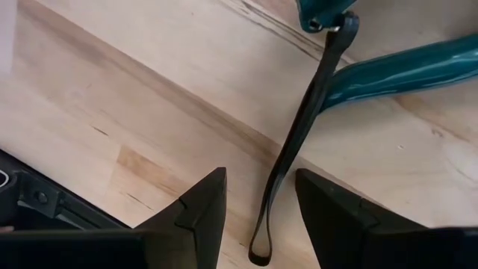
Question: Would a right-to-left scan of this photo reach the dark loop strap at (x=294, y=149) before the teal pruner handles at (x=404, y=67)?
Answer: no

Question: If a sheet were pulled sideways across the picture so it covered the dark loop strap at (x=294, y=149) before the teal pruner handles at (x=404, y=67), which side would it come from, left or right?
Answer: left

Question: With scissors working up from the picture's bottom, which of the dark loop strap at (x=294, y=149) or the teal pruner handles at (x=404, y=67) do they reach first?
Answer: the dark loop strap

